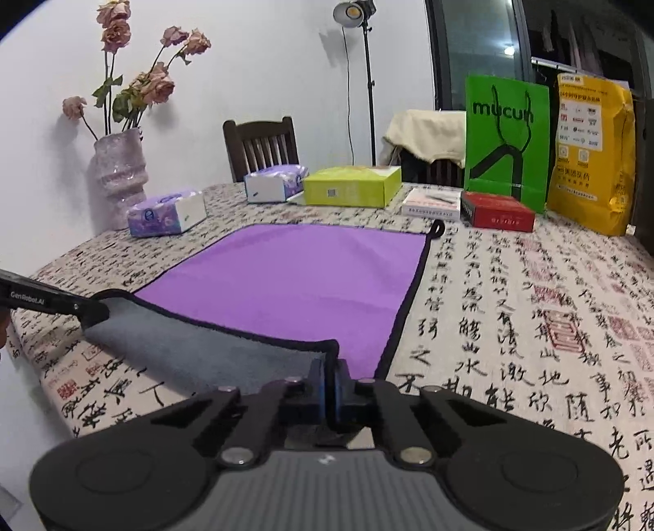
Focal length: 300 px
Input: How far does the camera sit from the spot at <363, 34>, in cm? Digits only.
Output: 132.4
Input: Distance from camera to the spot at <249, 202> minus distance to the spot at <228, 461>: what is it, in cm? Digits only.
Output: 58.5
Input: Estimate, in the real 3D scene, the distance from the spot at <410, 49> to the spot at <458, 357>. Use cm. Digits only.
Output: 207.5
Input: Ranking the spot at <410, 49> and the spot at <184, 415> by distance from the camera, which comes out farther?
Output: spot at <410, 49>
